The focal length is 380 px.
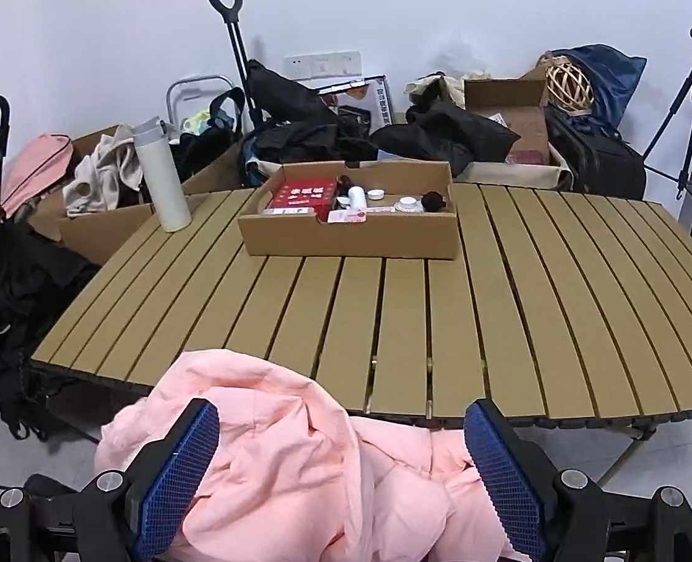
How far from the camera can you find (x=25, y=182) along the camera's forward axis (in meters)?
1.037

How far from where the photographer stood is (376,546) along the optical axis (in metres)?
0.193

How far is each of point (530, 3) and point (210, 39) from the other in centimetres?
105.8

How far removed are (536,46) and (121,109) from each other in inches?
60.52

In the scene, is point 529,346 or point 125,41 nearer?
point 529,346

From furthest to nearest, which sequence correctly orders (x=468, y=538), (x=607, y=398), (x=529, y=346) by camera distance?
(x=529, y=346), (x=607, y=398), (x=468, y=538)

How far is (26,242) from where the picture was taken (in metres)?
0.718

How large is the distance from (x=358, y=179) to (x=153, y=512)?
2.179 feet

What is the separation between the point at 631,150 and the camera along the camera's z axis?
80.6 cm

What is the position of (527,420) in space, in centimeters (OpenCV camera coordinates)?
(17.2, 12.9, 31.2)

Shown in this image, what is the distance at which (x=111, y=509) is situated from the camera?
2.31 inches

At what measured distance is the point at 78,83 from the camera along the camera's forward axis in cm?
116.8

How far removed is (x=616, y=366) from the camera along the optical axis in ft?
1.116

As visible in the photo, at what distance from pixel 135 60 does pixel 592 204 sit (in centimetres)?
154.5

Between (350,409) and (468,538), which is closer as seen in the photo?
(468,538)

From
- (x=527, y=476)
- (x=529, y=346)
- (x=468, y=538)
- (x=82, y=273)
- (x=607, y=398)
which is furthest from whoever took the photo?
(x=82, y=273)

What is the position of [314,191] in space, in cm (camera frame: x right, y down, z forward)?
(-5.5, -15.7, 65.5)

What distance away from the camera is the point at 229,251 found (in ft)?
1.962

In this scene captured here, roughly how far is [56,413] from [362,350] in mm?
940

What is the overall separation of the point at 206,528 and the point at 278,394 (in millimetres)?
95

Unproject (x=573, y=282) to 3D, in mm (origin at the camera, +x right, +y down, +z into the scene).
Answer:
(314, -1, 459)

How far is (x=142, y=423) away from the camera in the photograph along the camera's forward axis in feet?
0.732

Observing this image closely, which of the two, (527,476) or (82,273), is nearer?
(527,476)
